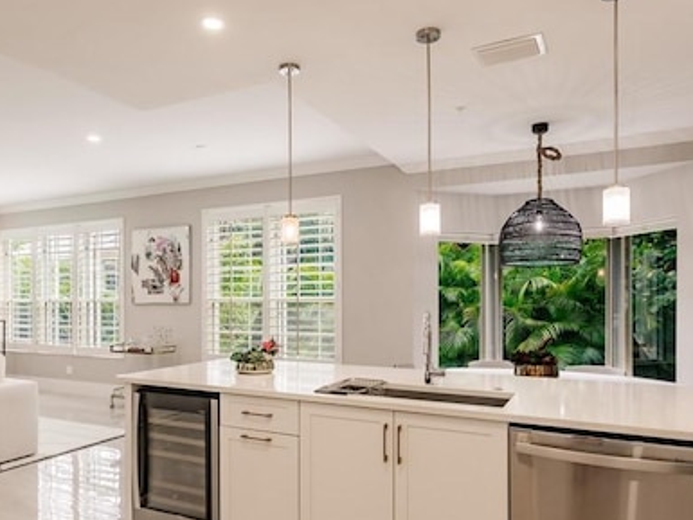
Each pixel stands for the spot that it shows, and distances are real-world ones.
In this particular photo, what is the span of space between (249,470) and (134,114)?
307 centimetres

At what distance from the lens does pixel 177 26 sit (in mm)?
2542

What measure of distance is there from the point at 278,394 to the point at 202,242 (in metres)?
4.52

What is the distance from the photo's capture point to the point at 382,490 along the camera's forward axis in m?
2.38

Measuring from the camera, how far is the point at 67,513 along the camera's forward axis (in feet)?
10.8

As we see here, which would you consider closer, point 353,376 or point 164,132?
point 353,376

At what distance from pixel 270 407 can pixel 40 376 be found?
6.80 m

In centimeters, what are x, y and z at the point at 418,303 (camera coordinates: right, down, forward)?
(70, 44, 550)

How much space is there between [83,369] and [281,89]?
18.5 ft

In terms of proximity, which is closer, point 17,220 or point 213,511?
point 213,511

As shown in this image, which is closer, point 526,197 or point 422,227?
point 422,227

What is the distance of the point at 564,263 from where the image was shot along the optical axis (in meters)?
4.01

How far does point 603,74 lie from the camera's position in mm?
3322

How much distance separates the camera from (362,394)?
2.61m

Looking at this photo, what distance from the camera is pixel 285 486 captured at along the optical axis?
259cm

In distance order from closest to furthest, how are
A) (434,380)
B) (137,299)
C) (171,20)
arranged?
(171,20), (434,380), (137,299)

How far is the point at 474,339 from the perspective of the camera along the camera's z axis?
5.97 m

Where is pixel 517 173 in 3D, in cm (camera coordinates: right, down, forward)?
(153, -76, 517)

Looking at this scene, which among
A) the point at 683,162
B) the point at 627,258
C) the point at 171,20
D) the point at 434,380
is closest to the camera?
the point at 171,20

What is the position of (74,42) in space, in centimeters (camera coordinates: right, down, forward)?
(-130, -103, 266)

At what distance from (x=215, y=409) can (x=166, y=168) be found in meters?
4.10

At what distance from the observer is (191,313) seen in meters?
6.82

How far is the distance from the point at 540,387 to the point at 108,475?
10.7ft
